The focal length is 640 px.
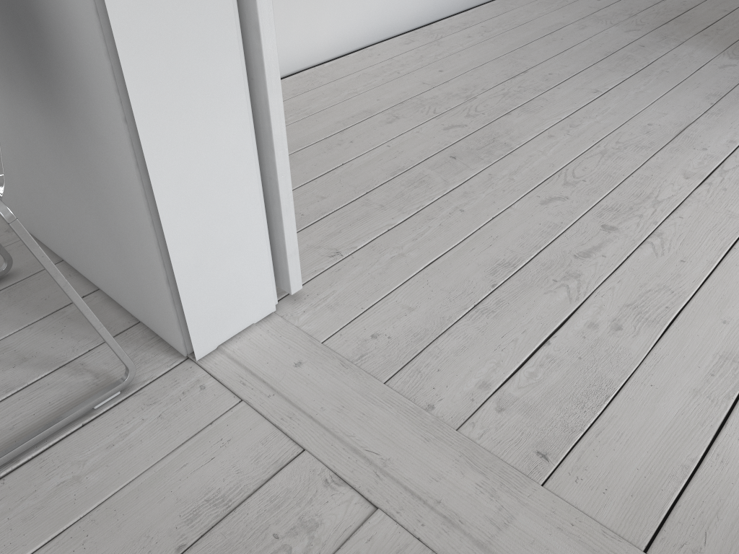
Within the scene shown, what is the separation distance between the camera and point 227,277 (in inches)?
49.7

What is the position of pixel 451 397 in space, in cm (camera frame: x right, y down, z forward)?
(15, 23, 121)

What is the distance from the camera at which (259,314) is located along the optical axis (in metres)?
1.38

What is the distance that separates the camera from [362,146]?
81.2 inches

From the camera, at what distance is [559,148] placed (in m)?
2.02

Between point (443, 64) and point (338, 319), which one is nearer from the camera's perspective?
point (338, 319)

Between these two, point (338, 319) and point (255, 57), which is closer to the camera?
point (255, 57)

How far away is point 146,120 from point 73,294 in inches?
12.7

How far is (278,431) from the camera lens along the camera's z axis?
3.77ft

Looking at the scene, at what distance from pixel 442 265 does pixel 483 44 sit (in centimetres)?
169

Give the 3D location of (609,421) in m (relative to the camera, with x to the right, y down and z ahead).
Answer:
(0.43, 0.26, 1.15)

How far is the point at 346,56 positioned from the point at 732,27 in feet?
5.95

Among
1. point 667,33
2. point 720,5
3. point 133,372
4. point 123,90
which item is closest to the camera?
point 123,90

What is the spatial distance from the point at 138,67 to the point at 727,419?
1.16 meters

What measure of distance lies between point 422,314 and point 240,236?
0.43 metres

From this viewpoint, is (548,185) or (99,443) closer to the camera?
(99,443)

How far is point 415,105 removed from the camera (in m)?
2.31

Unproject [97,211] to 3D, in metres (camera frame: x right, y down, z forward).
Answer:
(-0.54, -0.12, 1.26)

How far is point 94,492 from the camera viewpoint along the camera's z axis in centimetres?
105

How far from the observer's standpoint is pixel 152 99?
0.99m

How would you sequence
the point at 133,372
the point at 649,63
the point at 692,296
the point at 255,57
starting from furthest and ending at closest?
1. the point at 649,63
2. the point at 692,296
3. the point at 133,372
4. the point at 255,57

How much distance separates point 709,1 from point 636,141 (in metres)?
1.87

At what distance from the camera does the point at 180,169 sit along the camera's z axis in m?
1.08
